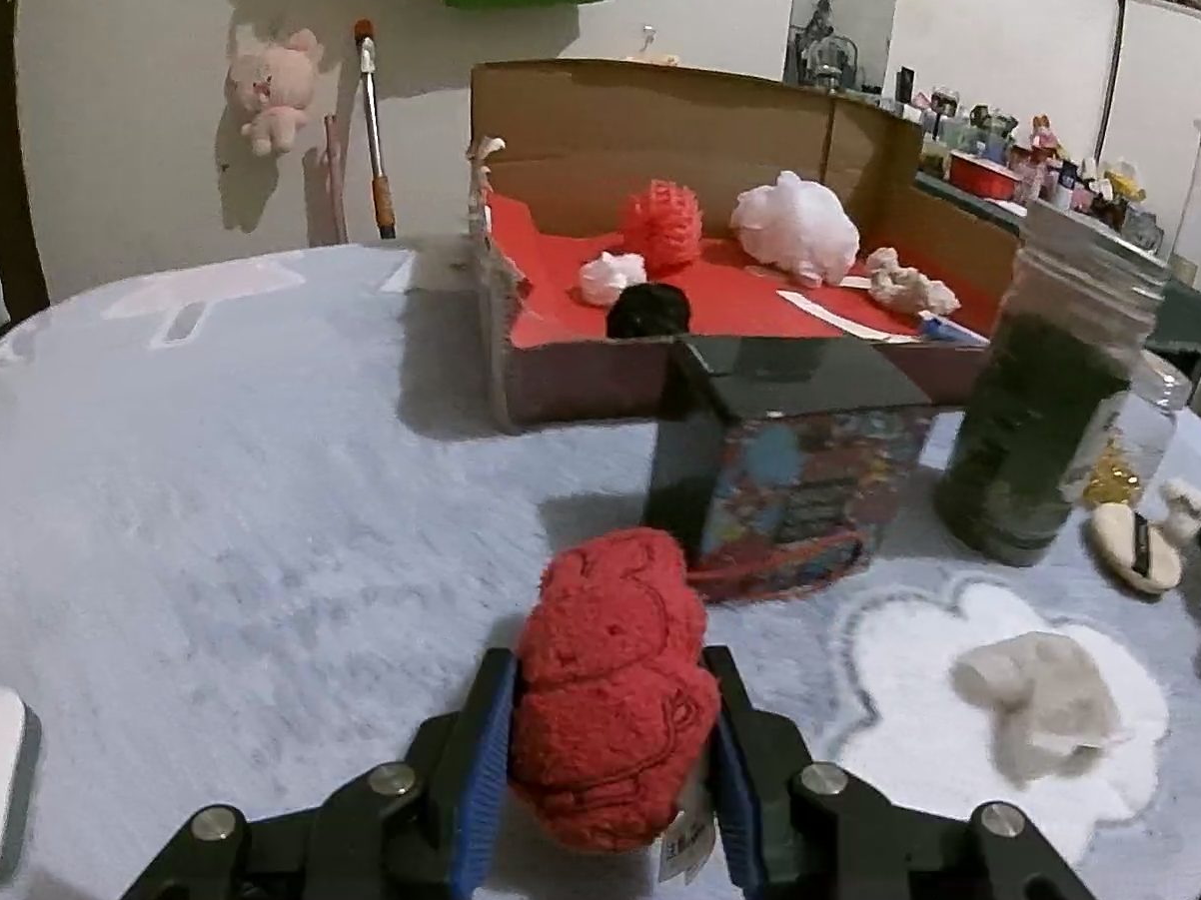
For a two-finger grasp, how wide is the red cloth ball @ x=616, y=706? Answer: 35 mm
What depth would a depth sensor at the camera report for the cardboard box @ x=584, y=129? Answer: 378 mm
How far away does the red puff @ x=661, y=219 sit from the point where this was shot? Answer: 340 mm
